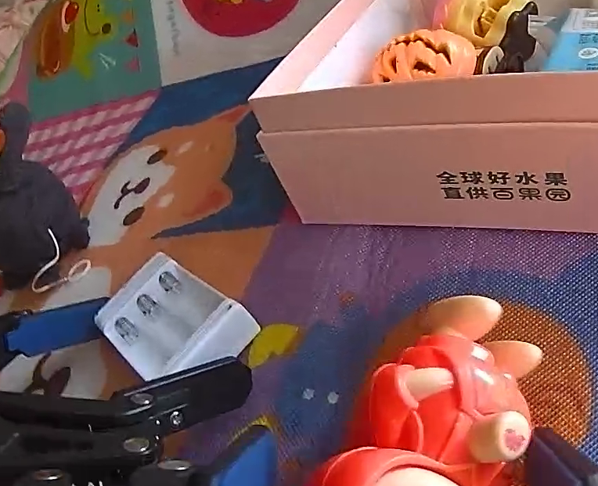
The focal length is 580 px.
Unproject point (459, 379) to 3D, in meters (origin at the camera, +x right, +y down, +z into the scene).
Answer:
(0.034, 0.029, 0.120)

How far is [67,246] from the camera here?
13.64 inches

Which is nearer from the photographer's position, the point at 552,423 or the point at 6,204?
the point at 552,423

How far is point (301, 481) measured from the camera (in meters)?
0.176

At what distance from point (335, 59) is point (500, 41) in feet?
0.281

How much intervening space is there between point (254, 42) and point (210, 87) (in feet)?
0.162

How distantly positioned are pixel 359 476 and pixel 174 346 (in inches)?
5.53

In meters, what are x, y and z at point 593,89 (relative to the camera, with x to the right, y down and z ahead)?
(0.087, -0.049, 0.156)

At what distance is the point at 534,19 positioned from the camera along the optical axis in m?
0.269

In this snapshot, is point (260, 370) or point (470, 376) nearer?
point (470, 376)

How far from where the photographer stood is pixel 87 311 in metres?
0.262

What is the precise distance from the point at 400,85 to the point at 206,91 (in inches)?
11.32

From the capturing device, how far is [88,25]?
1.700ft

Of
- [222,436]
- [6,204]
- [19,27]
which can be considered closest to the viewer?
[222,436]

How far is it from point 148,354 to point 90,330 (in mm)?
45

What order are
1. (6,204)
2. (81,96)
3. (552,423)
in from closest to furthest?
(552,423), (6,204), (81,96)

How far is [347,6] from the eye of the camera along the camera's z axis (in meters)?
0.284

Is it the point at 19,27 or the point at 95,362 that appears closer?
the point at 95,362

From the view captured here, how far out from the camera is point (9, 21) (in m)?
1.074

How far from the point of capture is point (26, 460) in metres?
0.133

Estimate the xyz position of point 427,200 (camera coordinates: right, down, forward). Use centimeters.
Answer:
(4.9, -1.7, 22.1)

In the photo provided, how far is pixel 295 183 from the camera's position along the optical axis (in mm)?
248

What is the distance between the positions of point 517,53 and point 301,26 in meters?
0.204
